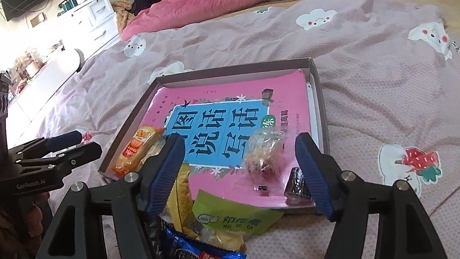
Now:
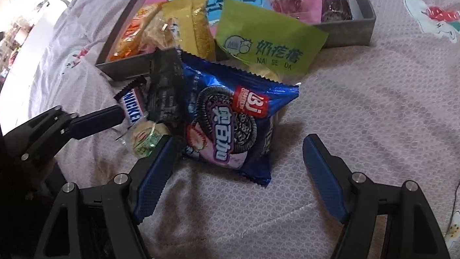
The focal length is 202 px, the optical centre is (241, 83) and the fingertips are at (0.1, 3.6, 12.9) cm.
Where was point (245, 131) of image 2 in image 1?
out of view
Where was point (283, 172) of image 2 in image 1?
out of view
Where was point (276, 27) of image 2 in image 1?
[238, 210]
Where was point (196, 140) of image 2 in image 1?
out of view
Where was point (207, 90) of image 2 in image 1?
[182, 250]
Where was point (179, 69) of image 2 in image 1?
[164, 229]
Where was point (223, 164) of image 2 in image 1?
out of view
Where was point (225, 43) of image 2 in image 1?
[198, 217]
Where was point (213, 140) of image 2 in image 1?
out of view
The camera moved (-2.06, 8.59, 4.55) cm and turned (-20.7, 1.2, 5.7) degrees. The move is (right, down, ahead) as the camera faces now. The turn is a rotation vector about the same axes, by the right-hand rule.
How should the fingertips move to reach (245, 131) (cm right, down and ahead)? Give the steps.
In image 1: out of view, so can't triangulate
Depth by eye ≈ 10.7 cm
Right of the camera = (x - centre x) * depth / focal length = (245 - 241) * 10.7 / 202 = 0.2 cm
Down from the camera = (y - centre y) * depth / focal length = (131 - 83) * 10.7 / 202 = 2.5 cm
Offset = (right, down, depth) - fingertips = (0.2, 2.5, 10.7) - (0.1, 3.6, 12.9) = (0.1, -1.1, -2.2) cm
Would the fingertips close on that exact spot? maybe
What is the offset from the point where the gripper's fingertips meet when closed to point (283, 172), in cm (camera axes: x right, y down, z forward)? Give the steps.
In image 1: out of view, so can't triangulate
Depth by eye ≈ 11.7 cm
Right of the camera ≈ 2.7 cm
Down from the camera ≈ 5.6 cm
Offset = (right, down, depth) - fingertips = (2.7, 5.6, 11.7) - (0.1, 3.6, 12.9) = (2.6, 2.0, -1.2) cm
Would the fingertips close on that exact spot? maybe
